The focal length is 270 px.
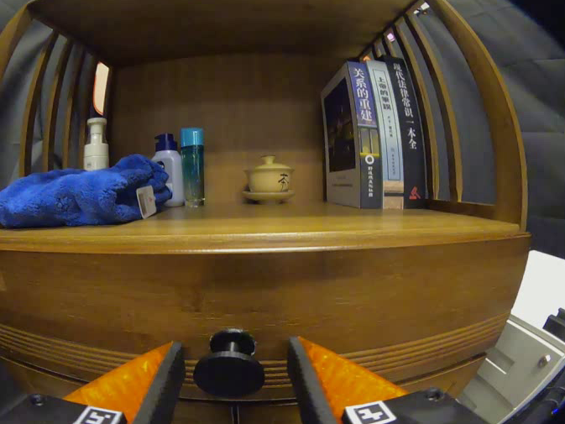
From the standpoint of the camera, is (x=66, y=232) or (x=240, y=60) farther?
(x=240, y=60)

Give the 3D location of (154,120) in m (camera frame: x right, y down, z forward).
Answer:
(-0.265, -0.235, 0.518)

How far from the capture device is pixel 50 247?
14.6 cm

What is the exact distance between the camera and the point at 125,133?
20.14 inches

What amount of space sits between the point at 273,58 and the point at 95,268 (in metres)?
0.60

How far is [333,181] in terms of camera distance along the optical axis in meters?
0.50

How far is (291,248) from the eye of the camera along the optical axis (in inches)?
6.67

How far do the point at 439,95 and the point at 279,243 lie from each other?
0.35 metres

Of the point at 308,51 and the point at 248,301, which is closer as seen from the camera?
the point at 248,301

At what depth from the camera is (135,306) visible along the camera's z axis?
0.15 m

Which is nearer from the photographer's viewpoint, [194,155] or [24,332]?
[24,332]

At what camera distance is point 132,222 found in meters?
0.23

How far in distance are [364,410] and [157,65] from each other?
2.342 ft

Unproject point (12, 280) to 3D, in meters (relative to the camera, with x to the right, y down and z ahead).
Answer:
(-0.224, 0.060, 0.139)

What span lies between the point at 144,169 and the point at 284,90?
15.16 inches

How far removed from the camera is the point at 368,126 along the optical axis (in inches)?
14.70

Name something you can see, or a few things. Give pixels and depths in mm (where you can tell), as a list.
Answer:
- round black knob (229,363)
- blue towel (77,194): 196 mm
- teal bottle (192,165): 455 mm
- countertop (279,230)
- lidded tea bowl (269,178): 468 mm
- white pump bottle (96,145): 396 mm

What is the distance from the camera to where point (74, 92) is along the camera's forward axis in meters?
0.35
